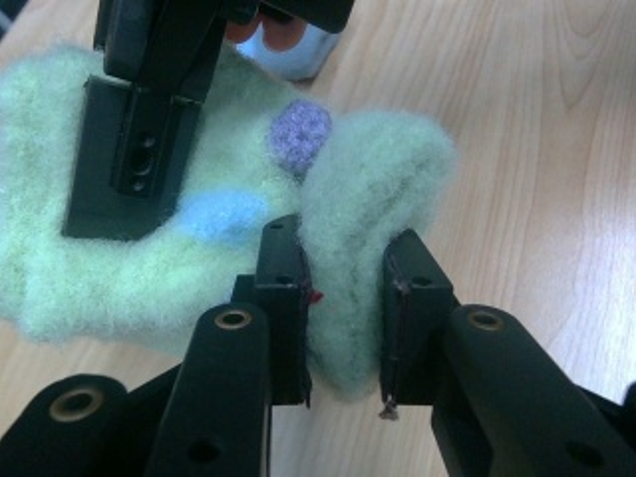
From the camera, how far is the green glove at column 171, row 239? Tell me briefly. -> The green glove at column 171, row 239 is at a depth of 10.0 cm.
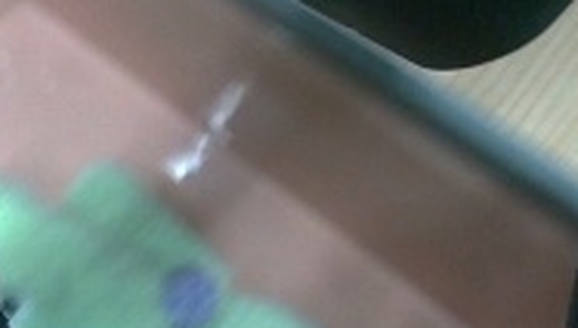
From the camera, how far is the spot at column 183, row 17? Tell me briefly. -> The spot at column 183, row 17 is at a depth of 16.9 cm.
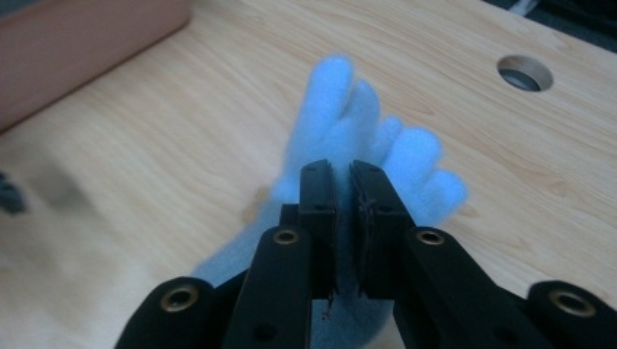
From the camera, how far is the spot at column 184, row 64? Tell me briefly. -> The spot at column 184, row 64 is at a depth of 28.7 cm.
